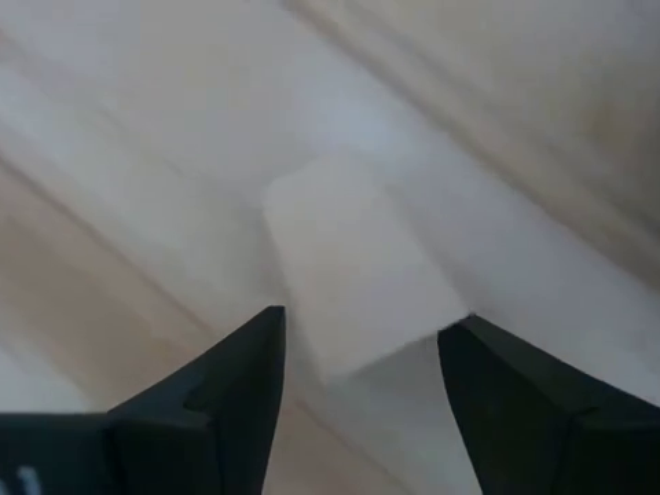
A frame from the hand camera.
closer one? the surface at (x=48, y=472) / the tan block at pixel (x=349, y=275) the surface at (x=48, y=472)
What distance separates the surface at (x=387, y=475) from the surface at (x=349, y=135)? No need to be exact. 3 in
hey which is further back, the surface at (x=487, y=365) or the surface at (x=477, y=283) the surface at (x=477, y=283)
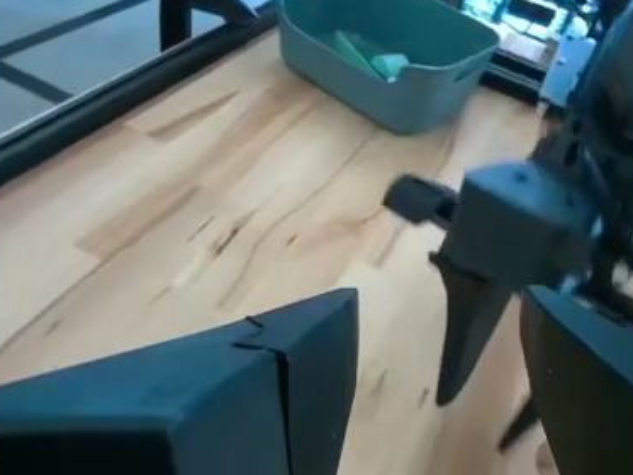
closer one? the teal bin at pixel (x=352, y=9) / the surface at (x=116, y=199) the surface at (x=116, y=199)
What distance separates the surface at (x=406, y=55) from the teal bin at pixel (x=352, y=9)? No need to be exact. 3 in
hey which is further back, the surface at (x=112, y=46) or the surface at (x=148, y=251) the surface at (x=112, y=46)
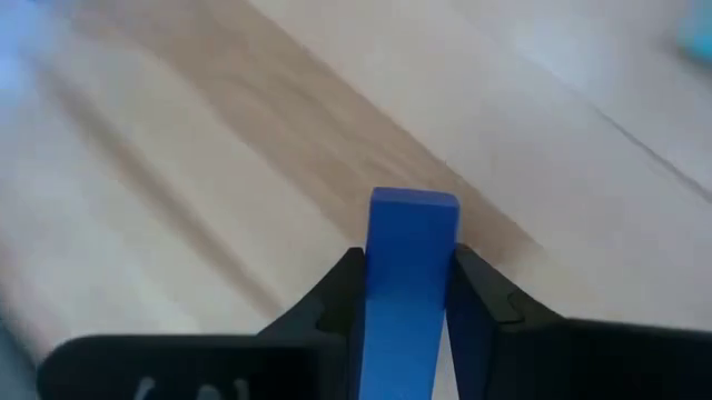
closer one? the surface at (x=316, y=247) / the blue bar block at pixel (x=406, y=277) the blue bar block at pixel (x=406, y=277)
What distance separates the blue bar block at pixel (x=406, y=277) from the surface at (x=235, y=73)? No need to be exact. 5 in
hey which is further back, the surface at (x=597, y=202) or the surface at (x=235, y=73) the surface at (x=235, y=73)
